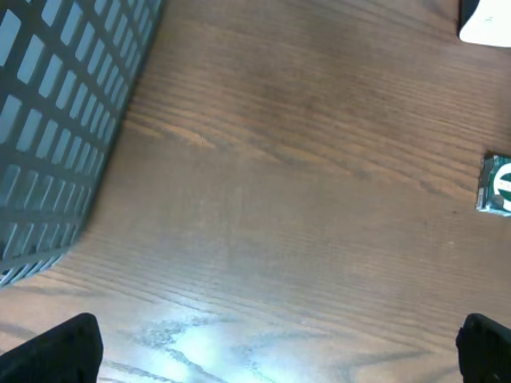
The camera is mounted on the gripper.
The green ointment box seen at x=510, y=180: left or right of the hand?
right

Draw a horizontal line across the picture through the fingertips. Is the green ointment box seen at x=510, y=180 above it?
yes

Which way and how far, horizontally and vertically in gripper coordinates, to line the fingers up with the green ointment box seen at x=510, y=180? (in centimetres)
27.8 right, 9.4 down

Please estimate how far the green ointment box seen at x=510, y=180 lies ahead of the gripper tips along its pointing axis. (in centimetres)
33.6

